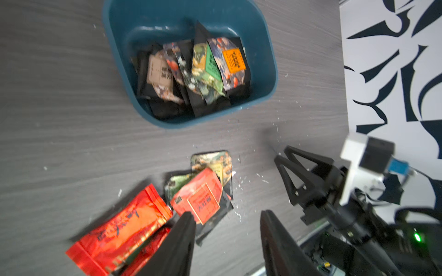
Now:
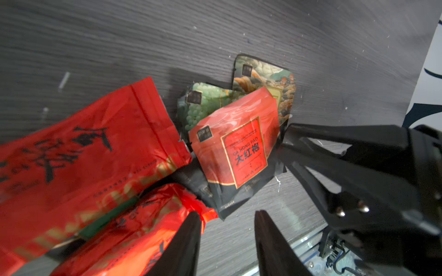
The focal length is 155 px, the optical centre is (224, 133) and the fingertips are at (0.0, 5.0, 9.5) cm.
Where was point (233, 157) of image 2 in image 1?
[195, 207]
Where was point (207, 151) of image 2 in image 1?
[181, 207]
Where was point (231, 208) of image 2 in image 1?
[202, 237]
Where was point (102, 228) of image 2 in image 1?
[136, 256]
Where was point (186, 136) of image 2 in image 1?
[169, 203]
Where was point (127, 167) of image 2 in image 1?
[146, 223]
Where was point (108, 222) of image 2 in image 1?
[139, 253]
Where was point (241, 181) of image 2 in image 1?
[204, 219]
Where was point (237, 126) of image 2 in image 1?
[195, 191]
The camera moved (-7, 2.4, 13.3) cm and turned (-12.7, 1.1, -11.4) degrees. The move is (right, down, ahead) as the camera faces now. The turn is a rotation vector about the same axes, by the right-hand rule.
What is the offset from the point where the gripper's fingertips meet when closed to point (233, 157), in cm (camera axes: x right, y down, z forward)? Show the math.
In image 1: (195, 207)
Lens distortion: small
Without the rotation = (195, 207) rotated by (12.7, -1.1, 11.4) degrees = (184, 162)
Disparity in x = 184 - 233 = -49 px
Pixels from centre = 184 - 224 = -40 px
Depth = (focal length * move right - pixels from centre * move ahead) / disparity = (155 * (-7) - (-40) * 13.3) / (-49) = (-1085 - (-532)) / (-49) = -553 / (-49) = 11.3 cm
Right of the camera = (x - centre x) * depth / focal length = (233 - 224) * 11.3 / 155 = 0.7 cm
Down from the camera = (y - centre y) * depth / focal length = (157 - 133) * 11.3 / 155 = 1.7 cm
From the fingertips = (right, down, depth) - fingertips = (0.7, 1.7, 11.3) - (0.0, 5.0, 9.5) = (0.7, -3.3, 1.8) cm
Would closing now pinch that exact spot? no
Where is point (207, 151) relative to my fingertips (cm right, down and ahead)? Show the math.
In image 1: (181, 207)
Lens distortion: small
Without the rotation = (181, 207) rotated by (12.7, -1.1, 11.4) degrees = (171, 159)
Disparity in x = 171 - 207 = -36 px
Pixels from centre = 171 - 224 = -53 px
Depth = (focal length * move right - pixels from centre * move ahead) / disparity = (155 * (-7) - (-53) * 13.3) / (-36) = (-1085 - (-704.9)) / (-36) = -380.1 / (-36) = 10.6 cm
Right of the camera = (x - centre x) * depth / focal length = (207 - 224) * 10.6 / 155 = -1.2 cm
Down from the camera = (y - centre y) * depth / focal length = (151 - 133) * 10.6 / 155 = 1.2 cm
From the fingertips = (right, down, depth) - fingertips = (-1.2, 1.2, 10.6) - (0.0, 5.0, 9.5) = (-1.2, -3.8, 1.1) cm
Would closing now pinch that exact spot? no
